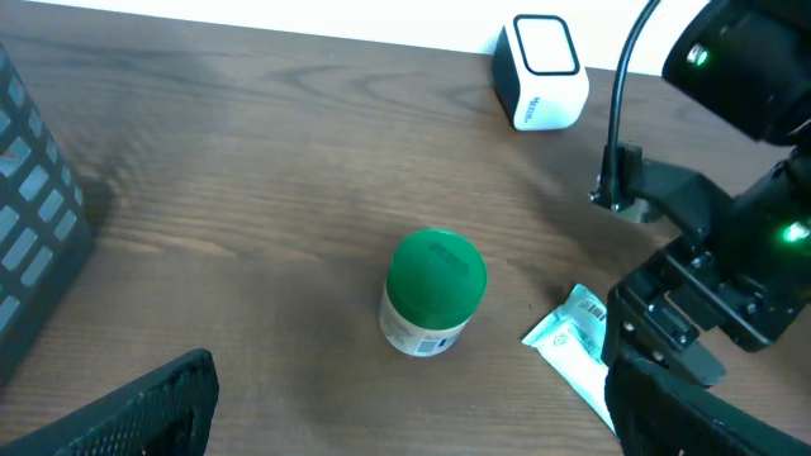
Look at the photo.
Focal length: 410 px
Q: Give your best guess for how wide the green-lidded jar at (435, 286) is. [m]
A: roughly 0.060 metres
Q: Let me know the length of the green-lidded jar at (435, 286). [m]
A: Roughly 0.100 metres at its longest.
Q: Depth of the green-lidded jar at (435, 286) from the viewer? [m]
A: About 0.266 metres from the camera.
